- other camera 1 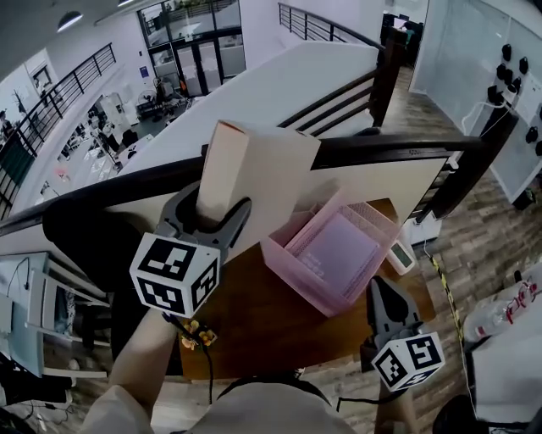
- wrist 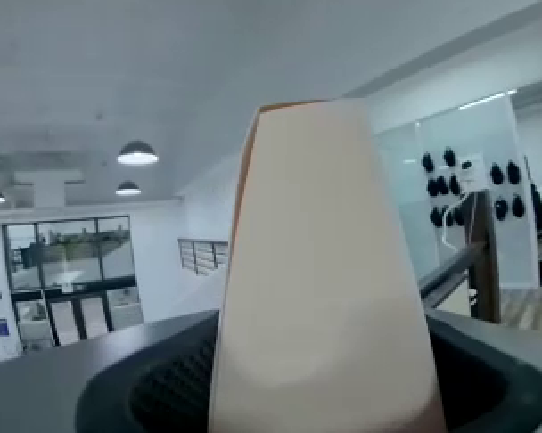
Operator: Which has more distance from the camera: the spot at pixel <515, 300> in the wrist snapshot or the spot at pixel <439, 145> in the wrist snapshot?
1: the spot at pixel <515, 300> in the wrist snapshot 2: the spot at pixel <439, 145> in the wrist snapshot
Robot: 2
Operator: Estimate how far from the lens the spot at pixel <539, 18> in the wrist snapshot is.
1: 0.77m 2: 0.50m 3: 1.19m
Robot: 1
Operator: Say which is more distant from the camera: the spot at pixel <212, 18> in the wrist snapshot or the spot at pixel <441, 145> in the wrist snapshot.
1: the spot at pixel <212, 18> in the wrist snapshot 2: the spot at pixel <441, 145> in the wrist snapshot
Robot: 2
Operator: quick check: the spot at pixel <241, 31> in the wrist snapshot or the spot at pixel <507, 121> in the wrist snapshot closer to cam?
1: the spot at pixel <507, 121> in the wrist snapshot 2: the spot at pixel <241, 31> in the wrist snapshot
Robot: 1
